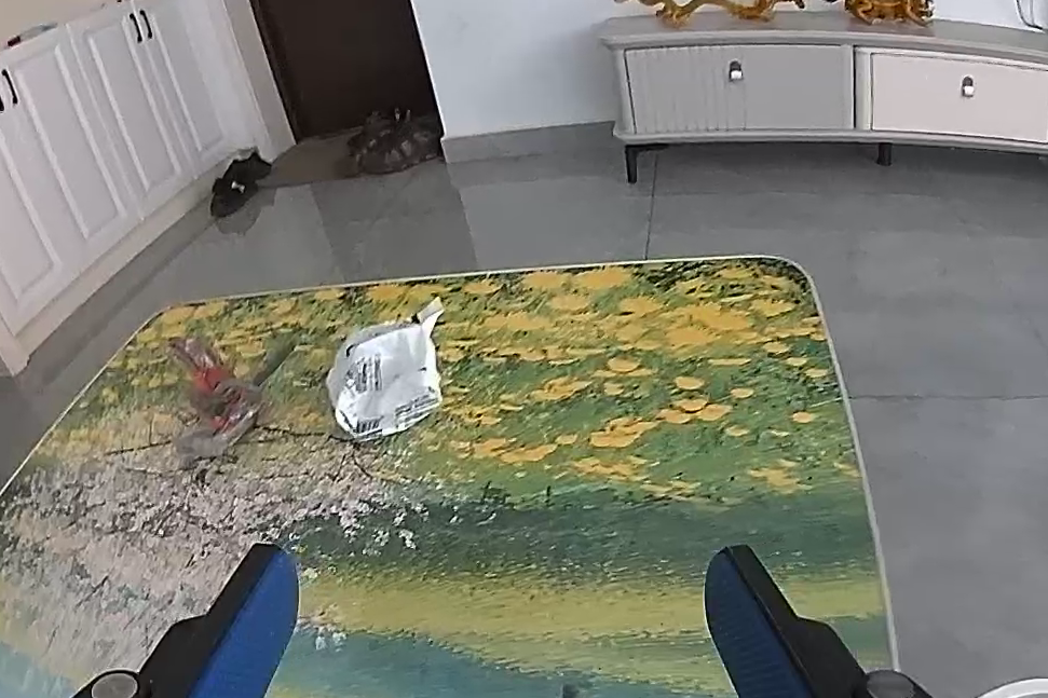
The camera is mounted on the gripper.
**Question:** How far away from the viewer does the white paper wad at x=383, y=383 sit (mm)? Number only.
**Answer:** 378

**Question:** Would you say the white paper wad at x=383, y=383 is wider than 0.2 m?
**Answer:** no

